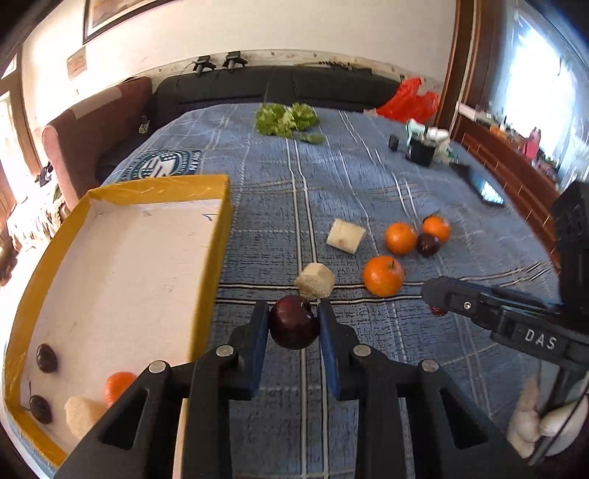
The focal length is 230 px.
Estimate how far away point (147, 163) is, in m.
0.33
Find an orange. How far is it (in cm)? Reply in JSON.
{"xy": [383, 275], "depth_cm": 17.6}
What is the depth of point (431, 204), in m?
0.27
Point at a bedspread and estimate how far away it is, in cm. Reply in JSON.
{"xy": [291, 188], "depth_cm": 28.5}
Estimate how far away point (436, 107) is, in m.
0.85
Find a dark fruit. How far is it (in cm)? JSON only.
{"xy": [293, 325], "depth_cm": 10.3}
